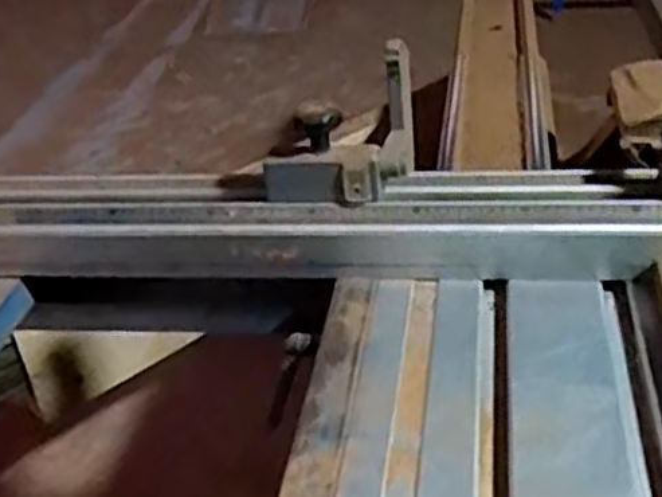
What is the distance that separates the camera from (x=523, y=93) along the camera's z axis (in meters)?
1.40

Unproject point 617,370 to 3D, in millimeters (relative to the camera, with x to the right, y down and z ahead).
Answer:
(232, 99, 698)

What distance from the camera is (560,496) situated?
589 millimetres

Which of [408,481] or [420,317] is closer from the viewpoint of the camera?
[408,481]

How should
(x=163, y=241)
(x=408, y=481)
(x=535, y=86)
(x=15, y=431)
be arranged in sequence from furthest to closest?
(x=15, y=431) → (x=535, y=86) → (x=163, y=241) → (x=408, y=481)

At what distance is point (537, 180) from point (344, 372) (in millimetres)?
270

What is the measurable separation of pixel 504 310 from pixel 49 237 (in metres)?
0.44

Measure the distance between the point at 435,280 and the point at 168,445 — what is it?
1.14m

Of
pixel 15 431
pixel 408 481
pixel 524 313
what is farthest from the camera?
pixel 15 431

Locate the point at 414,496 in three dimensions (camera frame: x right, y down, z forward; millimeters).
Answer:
(58, 172, 606)

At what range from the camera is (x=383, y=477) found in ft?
2.04

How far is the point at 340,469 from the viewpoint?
0.64 metres

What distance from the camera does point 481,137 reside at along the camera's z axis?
1251mm

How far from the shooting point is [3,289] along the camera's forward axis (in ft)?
2.88

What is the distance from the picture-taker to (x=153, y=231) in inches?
33.69

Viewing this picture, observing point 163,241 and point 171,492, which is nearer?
point 163,241

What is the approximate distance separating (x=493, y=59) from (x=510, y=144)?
32.3 cm

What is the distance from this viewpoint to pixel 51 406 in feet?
4.85

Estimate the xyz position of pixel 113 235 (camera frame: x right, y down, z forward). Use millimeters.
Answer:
(-210, -12, 853)

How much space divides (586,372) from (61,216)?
531 millimetres

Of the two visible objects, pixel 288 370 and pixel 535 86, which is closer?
pixel 288 370

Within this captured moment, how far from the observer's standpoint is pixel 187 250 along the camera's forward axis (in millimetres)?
860

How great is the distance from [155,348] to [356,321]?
813mm
